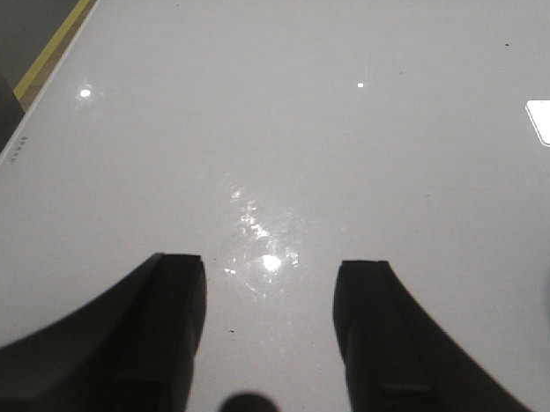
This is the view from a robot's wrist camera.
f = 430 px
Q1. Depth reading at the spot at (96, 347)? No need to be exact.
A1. 74mm

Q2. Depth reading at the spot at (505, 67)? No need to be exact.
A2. 562mm

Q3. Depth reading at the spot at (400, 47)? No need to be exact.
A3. 598mm

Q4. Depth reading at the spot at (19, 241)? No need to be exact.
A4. 422mm

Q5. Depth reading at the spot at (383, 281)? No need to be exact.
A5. 105mm

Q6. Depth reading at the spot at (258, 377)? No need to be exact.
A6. 338mm

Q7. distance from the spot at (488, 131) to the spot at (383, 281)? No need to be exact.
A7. 452mm

